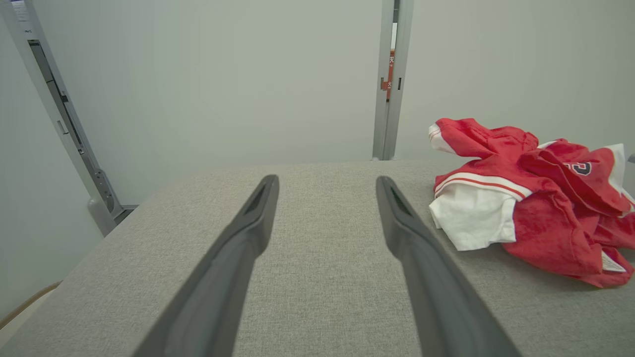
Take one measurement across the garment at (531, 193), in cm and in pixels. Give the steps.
Physical size ~ 11.8 cm
Endpoints: (520, 259), (540, 144)
Apparent size = sqrt((540 - 520)**2 + (259 - 144)**2) = 117 px
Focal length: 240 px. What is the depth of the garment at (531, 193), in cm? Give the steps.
Depth = focal length * physical size / apparent size = 240 * 11.8 / 117 = 24.2 cm
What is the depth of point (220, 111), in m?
0.745
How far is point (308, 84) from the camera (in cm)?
71.4
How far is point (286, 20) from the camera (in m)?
0.639
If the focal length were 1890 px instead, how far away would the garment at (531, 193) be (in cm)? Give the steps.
Depth = focal length * physical size / apparent size = 1890 * 11.8 / 117 = 190.6 cm
